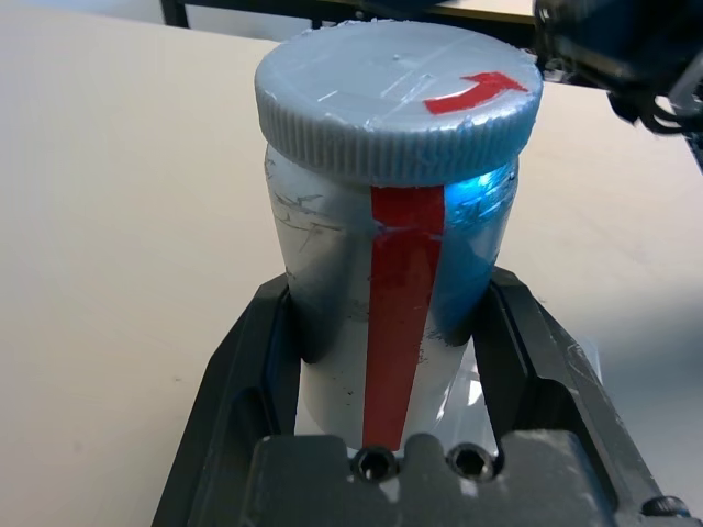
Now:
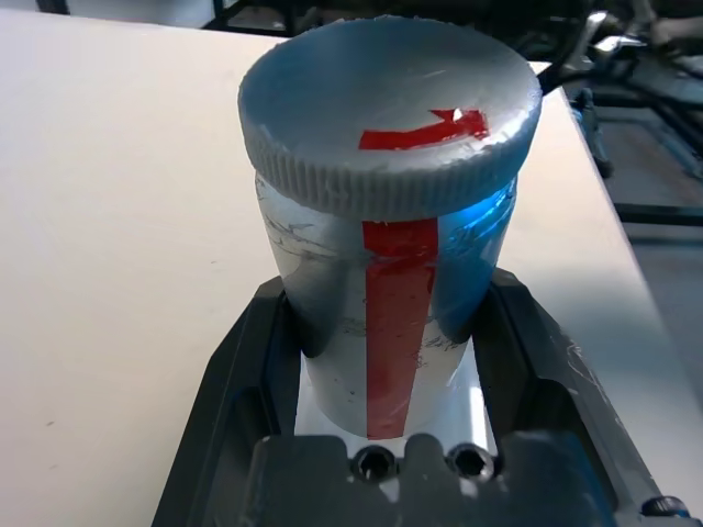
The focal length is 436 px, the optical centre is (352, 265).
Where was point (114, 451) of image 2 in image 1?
hidden
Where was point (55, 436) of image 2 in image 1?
[157, 391]
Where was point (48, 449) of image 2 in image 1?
[151, 402]
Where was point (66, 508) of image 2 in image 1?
[163, 456]
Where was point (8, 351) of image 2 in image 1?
[123, 312]
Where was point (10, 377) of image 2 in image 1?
[123, 334]
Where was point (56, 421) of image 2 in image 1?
[159, 378]
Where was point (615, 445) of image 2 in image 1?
on the gripper
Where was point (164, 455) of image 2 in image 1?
hidden
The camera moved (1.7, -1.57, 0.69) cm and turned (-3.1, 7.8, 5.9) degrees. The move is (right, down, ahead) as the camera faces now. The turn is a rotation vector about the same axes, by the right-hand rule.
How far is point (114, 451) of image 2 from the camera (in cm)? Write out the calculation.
In image 1: hidden, so can't triangulate
Depth ~ 19.9 cm
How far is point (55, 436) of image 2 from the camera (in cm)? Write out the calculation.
In image 1: (157, 391)
Lens distortion: small
Corrected for the turn = (157, 391) rotated by (3.1, -7.8, -5.9) degrees = (99, 397)
Parallax in x = 99 - 55 = 44 px
Pixels from centre = 99 - 352 = -253 px
Depth = (focal length * move right - pixels from centre * move ahead) / parallax = (436 * 1.7 - (-253) * 0.69) / 44 = (741.2 - (-174.57)) / 44 = 915.77 / 44 = 20.8 cm
